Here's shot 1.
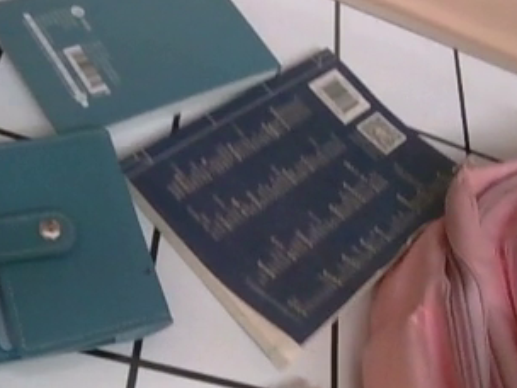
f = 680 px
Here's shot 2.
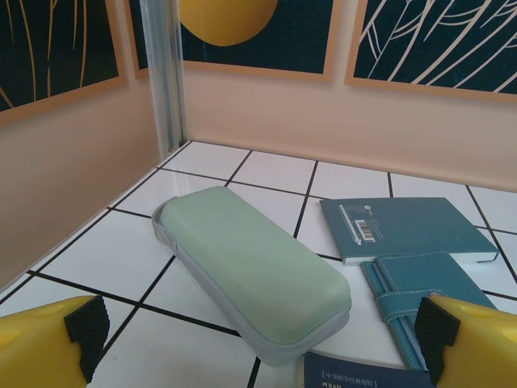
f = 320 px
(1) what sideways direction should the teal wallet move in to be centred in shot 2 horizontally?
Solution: Left.
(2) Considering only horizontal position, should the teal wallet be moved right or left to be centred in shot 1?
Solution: Right.
